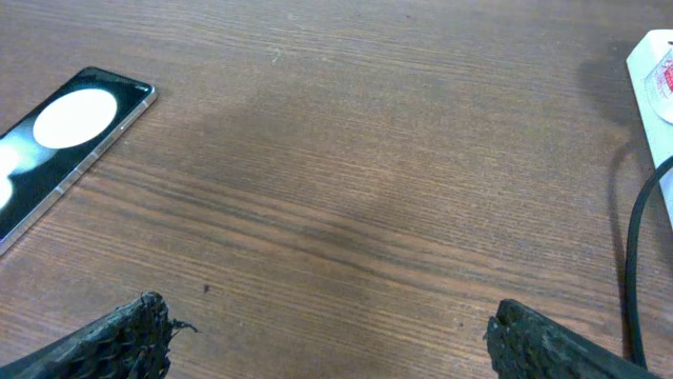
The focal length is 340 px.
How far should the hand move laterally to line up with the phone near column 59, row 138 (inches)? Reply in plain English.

The arm's lateral step to align the jaws with the phone near column 59, row 138 is 7.6 inches left.

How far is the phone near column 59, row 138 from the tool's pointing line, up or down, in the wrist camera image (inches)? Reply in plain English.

Looking through the wrist camera, the vertical separation between the gripper's forward line and the phone near column 59, row 138 is 0.2 inches up.

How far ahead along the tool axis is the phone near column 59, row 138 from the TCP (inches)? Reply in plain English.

The fingertips would draw even with the phone near column 59, row 138 after a forward move of 6.2 inches.

